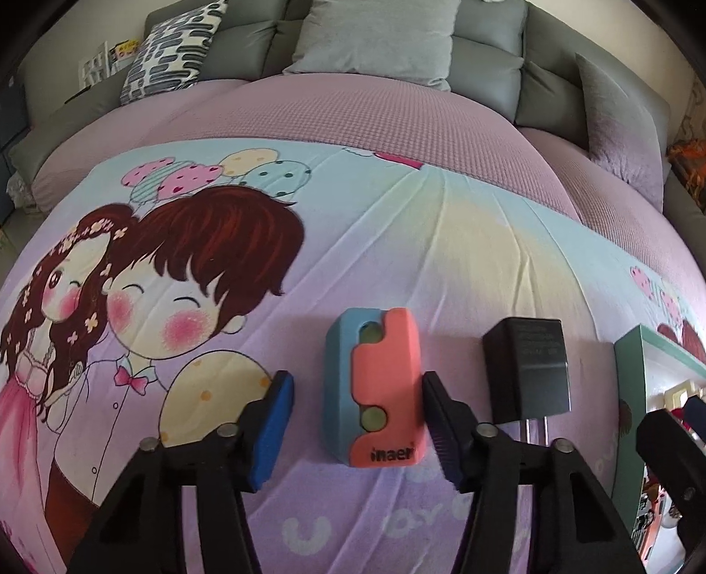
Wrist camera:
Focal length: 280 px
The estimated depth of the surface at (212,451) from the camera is 6 centimetres.
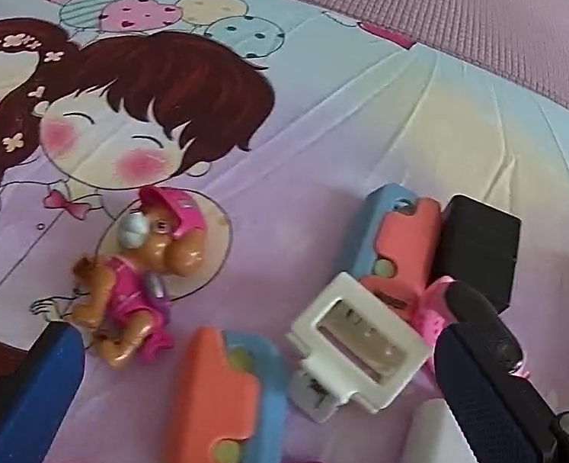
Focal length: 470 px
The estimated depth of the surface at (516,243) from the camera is 21 centimetres.
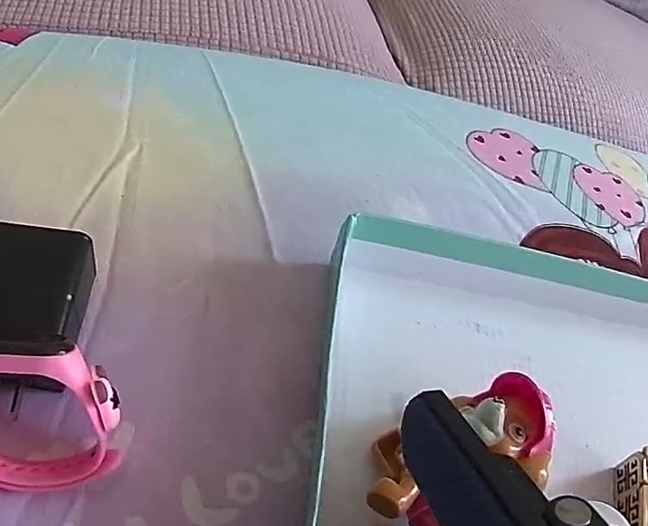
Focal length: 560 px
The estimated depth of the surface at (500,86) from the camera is 44 centimetres.
